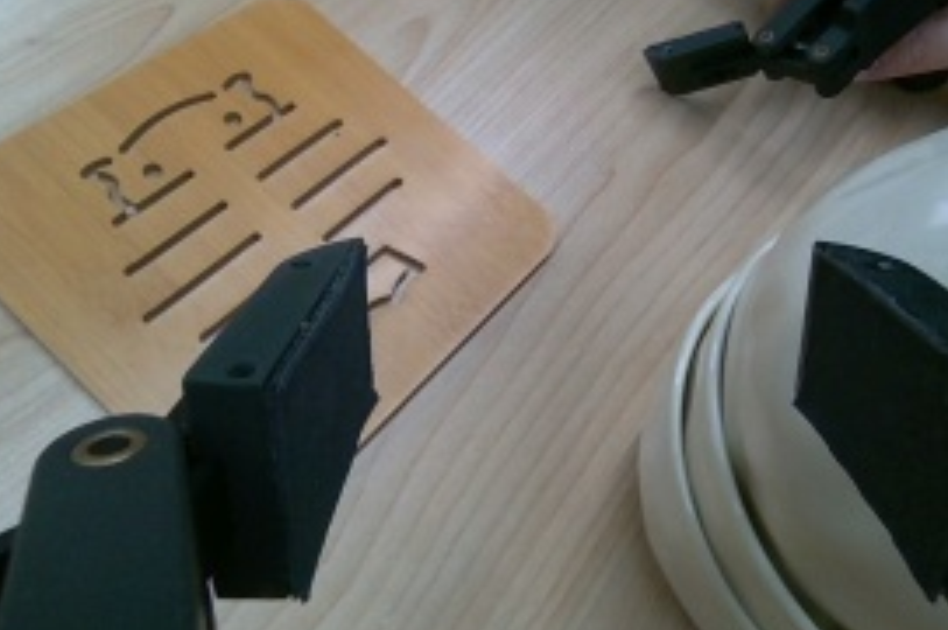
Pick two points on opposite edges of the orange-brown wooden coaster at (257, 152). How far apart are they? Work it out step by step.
True size ≈ 13.9 cm
Opposite edges: (83, 379), (388, 75)
Size in the image = √((388 − 83)² + (379 − 75)²) = 431 px
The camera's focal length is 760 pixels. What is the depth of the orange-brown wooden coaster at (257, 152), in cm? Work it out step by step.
Depth = focal length × true size / size in the image = 760 × 13.9 / 431 = 24.5 cm
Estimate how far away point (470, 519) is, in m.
0.214
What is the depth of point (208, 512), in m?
0.069
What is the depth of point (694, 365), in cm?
17.9
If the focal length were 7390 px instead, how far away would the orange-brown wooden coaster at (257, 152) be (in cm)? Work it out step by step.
Depth = focal length × true size / size in the image = 7390 × 13.9 / 431 = 238.3 cm
